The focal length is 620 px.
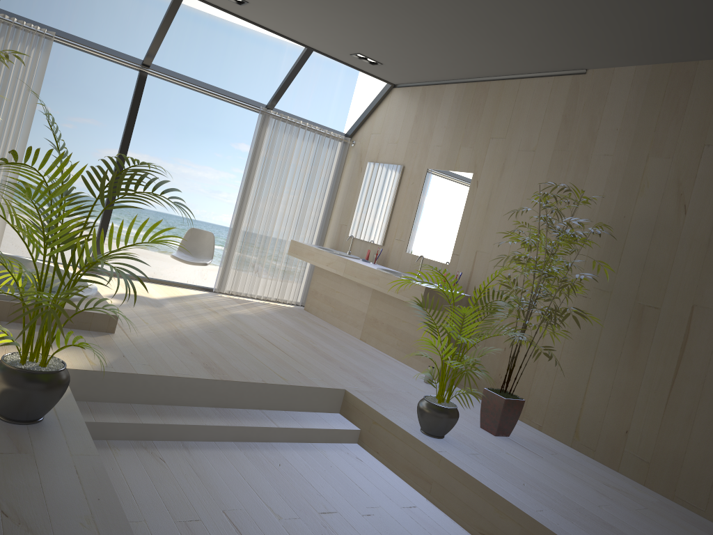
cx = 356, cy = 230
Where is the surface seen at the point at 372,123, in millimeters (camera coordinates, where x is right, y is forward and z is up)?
(182, 7145, 1238)

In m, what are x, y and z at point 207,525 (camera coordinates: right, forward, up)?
(-0.63, 2.59, -1.24)

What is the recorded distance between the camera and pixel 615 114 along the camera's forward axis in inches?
179

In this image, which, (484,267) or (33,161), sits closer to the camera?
(33,161)

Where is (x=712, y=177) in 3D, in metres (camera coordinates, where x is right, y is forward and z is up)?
(2.24, 3.88, 0.33)

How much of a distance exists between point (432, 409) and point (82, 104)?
1422cm

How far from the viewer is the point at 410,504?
3.32m

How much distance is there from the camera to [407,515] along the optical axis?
318 centimetres

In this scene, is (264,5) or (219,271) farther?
(219,271)

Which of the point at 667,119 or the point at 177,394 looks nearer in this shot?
the point at 177,394

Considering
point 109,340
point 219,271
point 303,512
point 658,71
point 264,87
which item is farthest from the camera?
point 264,87

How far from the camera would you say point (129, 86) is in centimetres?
1562

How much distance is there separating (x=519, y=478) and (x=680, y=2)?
2762mm

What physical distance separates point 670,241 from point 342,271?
301 centimetres

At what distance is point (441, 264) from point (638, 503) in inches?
105

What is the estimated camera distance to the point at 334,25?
5375 mm

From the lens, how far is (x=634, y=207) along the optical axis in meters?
4.27

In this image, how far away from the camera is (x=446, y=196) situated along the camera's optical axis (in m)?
5.86

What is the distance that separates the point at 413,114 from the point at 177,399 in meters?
4.03

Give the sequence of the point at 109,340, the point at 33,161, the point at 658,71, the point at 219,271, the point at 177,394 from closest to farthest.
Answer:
the point at 33,161, the point at 177,394, the point at 109,340, the point at 658,71, the point at 219,271

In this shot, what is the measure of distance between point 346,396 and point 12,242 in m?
13.4

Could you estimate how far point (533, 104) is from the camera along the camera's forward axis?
17.1 ft

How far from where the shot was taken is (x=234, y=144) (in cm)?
1677
